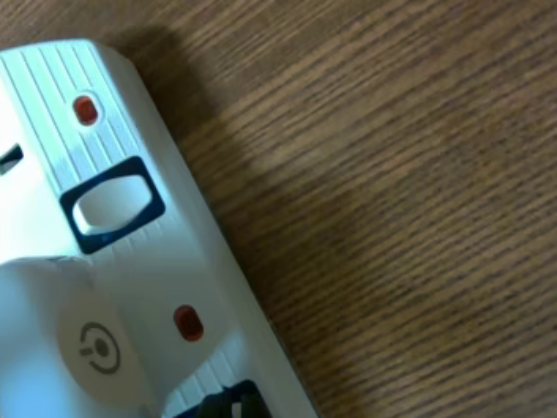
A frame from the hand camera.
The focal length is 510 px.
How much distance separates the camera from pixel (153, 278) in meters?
0.106
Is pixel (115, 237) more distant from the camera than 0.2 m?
no
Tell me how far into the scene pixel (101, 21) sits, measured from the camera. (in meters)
0.142
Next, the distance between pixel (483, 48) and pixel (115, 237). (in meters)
0.087
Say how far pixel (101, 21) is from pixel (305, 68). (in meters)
0.062
